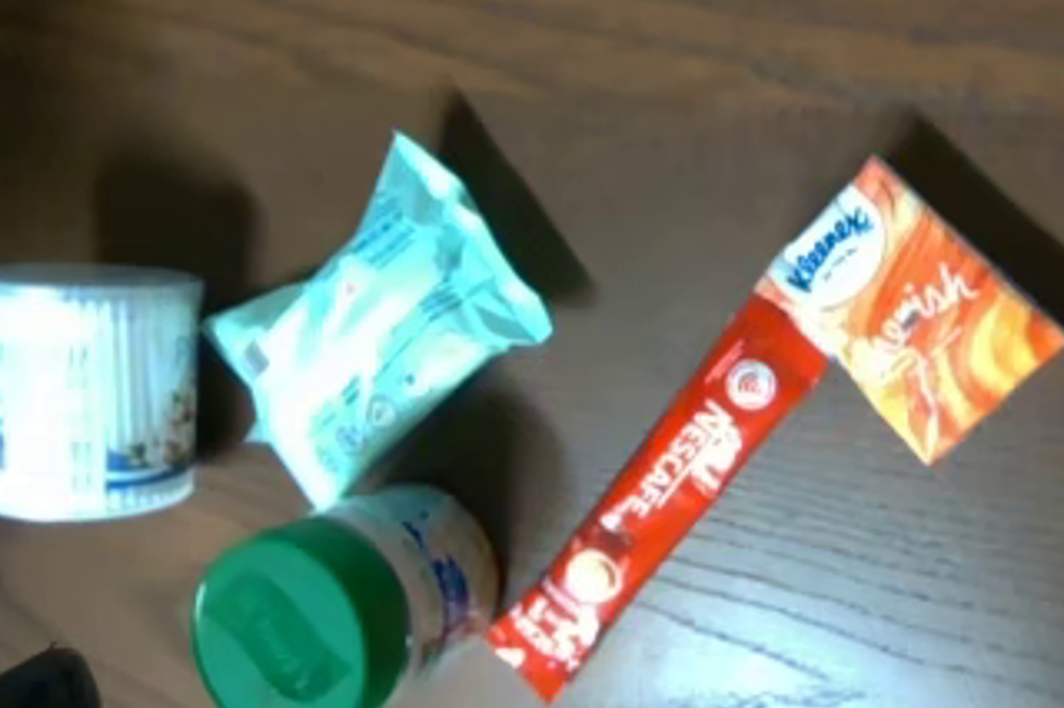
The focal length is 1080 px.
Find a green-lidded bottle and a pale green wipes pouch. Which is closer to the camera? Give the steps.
Green-lidded bottle: pixel (350, 593), depth ≈ 31.1 cm
Pale green wipes pouch: pixel (357, 347), depth ≈ 36.5 cm
Depths: 31.1 < 36.5
Closer: green-lidded bottle
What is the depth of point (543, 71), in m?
0.365
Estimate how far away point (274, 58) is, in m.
0.406
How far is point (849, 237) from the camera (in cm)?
29.9
